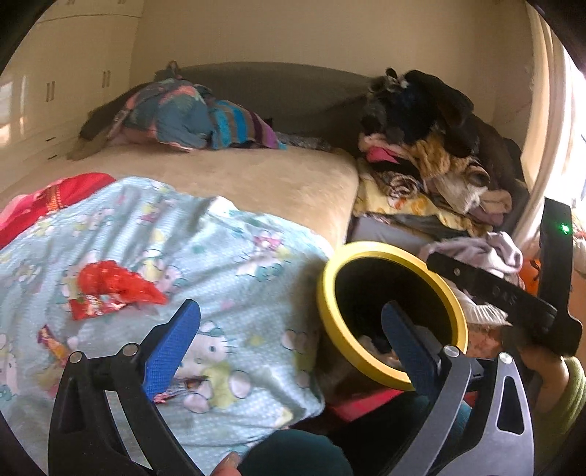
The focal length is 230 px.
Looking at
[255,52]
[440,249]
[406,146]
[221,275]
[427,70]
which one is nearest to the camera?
[221,275]

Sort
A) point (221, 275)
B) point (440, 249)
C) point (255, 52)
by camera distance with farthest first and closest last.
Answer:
point (255, 52) > point (440, 249) > point (221, 275)

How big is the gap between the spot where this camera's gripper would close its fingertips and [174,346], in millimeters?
72

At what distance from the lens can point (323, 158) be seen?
1115mm

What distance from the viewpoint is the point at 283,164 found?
0.894 meters

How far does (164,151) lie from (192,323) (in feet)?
3.730

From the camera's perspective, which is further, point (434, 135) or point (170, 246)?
point (434, 135)

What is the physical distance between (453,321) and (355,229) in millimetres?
759

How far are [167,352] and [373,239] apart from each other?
103.2 cm

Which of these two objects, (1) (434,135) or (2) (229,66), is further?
(2) (229,66)

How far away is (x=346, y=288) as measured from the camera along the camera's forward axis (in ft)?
1.342

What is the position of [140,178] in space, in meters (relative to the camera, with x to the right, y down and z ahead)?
(-0.422, -0.173, 0.506)

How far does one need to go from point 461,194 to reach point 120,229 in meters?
1.167

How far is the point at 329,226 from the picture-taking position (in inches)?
22.07

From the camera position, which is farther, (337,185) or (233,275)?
(337,185)

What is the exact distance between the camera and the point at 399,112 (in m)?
0.831

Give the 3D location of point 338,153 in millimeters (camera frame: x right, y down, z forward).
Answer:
(291, -545, 1305)

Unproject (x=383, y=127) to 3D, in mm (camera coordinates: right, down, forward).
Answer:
(429, -528, 892)

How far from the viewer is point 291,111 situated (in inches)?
55.14

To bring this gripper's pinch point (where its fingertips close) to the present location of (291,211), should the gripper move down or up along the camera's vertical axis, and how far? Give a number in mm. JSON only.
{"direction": "up", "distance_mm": 108}

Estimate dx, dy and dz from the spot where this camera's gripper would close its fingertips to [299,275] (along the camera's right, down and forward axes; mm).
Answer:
(12, 18, 210)

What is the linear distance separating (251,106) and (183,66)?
1.112m

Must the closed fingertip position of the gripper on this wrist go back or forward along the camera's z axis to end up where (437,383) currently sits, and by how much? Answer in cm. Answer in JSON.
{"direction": "back", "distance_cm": 7.6}

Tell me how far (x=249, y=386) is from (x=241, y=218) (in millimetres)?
315

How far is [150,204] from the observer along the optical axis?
439 millimetres

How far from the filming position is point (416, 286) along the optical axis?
38.2cm

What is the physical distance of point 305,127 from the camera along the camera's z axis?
1423 millimetres
